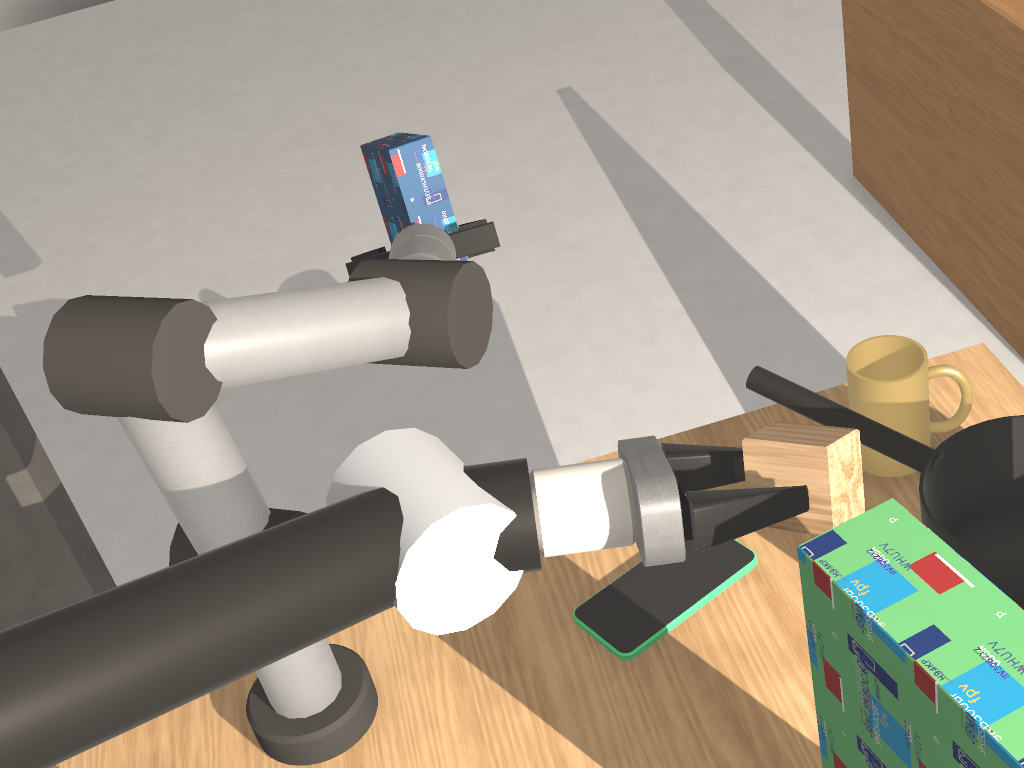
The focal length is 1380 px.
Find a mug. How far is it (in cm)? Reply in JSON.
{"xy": [899, 395], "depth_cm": 116.3}
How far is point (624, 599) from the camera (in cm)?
115.6
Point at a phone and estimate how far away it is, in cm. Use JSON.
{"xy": [660, 597], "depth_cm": 114.9}
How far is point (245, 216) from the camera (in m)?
3.458
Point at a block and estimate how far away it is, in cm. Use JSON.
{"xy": [809, 466], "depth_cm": 85.5}
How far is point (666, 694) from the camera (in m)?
1.078
